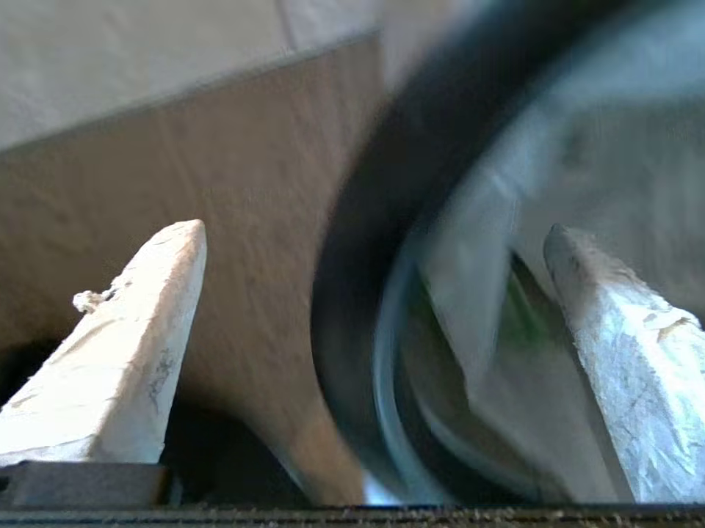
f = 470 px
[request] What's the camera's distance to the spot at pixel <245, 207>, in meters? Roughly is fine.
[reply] about 0.48 meters
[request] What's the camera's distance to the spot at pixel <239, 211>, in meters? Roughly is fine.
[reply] about 0.48 meters
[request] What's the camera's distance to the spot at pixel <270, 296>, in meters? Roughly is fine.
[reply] about 0.54 meters
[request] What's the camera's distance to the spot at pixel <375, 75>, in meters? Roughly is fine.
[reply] about 0.41 meters
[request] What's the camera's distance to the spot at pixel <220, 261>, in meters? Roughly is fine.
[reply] about 0.52 meters
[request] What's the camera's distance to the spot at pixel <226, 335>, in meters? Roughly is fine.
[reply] about 0.57 meters
